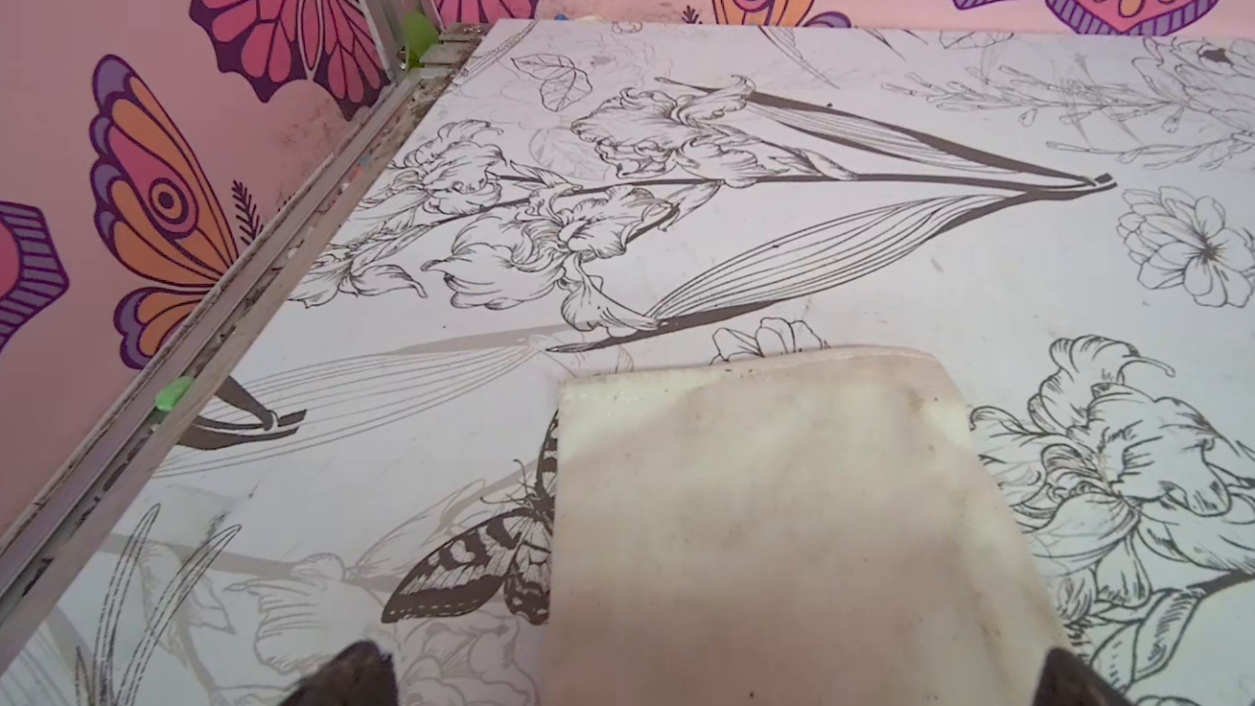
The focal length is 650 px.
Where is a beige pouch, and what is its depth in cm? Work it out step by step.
Location: (802, 634)
Opposite edges: (548, 626), (1059, 626)
Apparent span = 1059 − 548 = 511 px
True span ≈ 12.6 cm
Depth = focal length × true span / apparent span = 650 × 12.6 / 511 = 16.0 cm
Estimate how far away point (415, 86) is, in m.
0.38
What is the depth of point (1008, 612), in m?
0.16
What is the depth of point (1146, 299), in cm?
23.7
